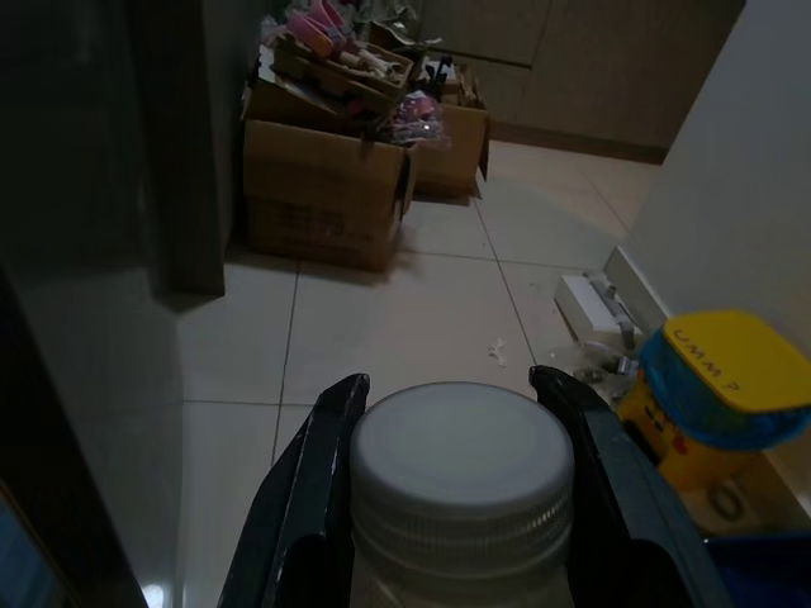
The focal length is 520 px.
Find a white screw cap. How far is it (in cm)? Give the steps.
Position in the image: (459, 462)
Edge pixels: (352, 480), (572, 480)
Size in pixels = 572 - 352 = 220 px
Real size ≈ 3.1 cm
Depth = focal length · real size / size in pixels = 520 · 3.1 / 220 = 7.3 cm
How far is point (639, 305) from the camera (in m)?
1.413
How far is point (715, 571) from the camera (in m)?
0.063
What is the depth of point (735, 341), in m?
0.937
